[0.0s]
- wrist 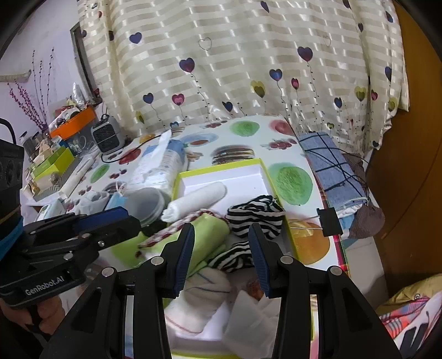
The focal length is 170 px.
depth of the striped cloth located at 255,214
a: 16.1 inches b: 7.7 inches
b
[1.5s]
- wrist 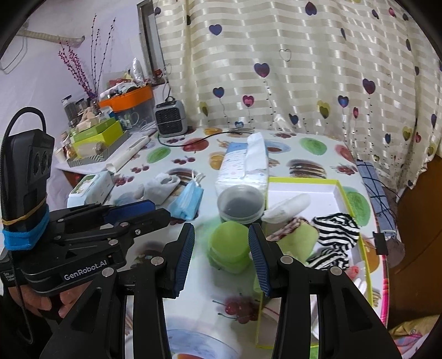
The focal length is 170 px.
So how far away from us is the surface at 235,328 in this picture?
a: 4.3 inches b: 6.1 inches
b
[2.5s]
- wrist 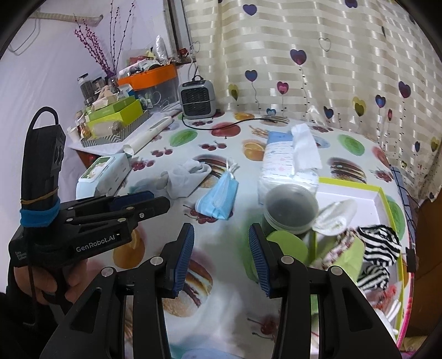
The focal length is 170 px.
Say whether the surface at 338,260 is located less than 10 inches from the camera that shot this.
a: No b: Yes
b
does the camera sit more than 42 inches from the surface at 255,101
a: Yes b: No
b
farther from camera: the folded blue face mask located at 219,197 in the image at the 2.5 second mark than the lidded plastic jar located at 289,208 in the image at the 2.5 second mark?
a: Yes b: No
a
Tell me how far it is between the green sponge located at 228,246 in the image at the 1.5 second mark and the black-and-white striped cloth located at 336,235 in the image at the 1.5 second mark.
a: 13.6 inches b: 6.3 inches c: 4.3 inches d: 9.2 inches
b
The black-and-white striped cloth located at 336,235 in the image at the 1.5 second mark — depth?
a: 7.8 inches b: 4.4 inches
a
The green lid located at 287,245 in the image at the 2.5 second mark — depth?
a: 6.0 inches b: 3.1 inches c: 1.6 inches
a
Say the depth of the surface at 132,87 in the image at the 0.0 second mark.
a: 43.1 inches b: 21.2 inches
b
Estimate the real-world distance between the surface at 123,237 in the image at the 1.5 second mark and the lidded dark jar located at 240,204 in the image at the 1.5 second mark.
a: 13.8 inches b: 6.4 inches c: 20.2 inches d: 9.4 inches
b
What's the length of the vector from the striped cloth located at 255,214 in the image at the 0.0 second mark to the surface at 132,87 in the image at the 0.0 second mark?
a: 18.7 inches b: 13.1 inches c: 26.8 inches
c
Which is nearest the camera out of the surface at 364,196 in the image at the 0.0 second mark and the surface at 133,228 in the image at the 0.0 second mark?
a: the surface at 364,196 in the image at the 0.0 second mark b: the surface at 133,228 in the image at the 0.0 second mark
b
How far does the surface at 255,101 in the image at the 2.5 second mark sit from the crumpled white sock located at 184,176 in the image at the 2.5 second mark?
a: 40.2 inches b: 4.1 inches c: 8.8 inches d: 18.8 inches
d
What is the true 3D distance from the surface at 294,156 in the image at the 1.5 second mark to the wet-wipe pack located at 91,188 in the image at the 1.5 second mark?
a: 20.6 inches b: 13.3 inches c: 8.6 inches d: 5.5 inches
a
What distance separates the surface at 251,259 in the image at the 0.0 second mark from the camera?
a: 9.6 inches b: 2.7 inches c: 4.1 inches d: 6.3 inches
d
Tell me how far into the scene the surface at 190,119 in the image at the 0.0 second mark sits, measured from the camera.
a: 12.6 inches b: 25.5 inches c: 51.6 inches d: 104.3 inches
b
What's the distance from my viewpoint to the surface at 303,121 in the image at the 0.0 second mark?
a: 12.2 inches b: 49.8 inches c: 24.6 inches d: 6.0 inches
c
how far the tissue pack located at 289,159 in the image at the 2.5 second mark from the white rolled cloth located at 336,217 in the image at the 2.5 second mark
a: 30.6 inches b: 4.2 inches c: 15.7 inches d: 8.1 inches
b
